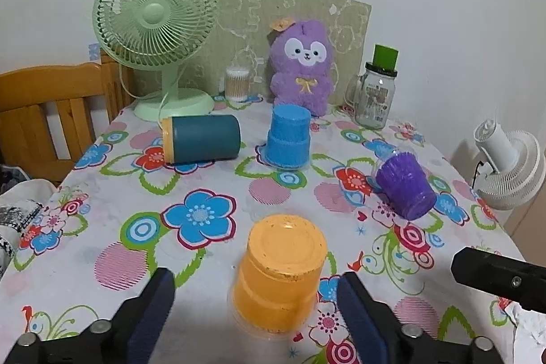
- the blue cup at (286,151) size along longest axis: 9.3 centimeters
- the blue cup at (286,151) real width: 6.0 centimeters
- deeper of the orange cup at (281,264) and the blue cup at (286,151): The blue cup
